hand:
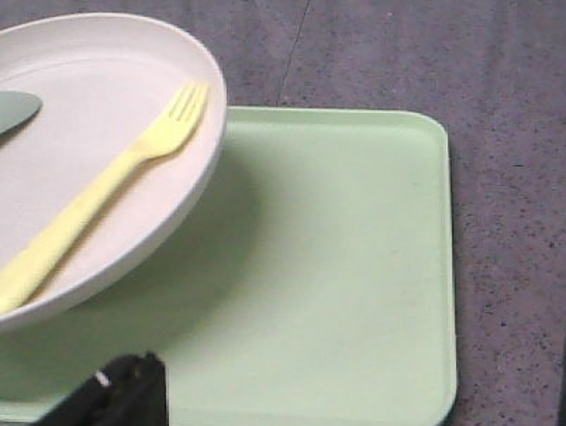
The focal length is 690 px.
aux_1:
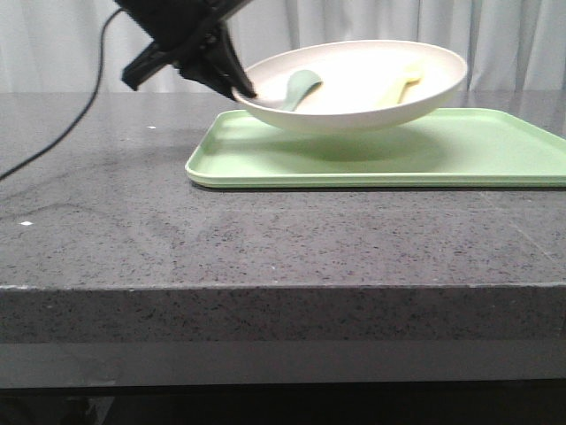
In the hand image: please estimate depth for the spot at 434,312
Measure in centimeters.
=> About 35.7 cm.
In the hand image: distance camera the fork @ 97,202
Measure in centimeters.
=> About 39.0 cm.
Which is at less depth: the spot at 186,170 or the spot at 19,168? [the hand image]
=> The spot at 186,170.
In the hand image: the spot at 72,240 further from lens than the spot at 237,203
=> Nope.
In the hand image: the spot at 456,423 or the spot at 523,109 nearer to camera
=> The spot at 456,423.
